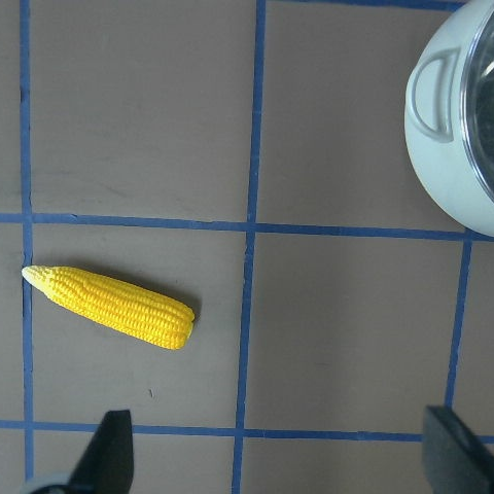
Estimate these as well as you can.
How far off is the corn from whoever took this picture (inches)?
19.0 in
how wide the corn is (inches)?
1.8 in
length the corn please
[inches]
7.3 in
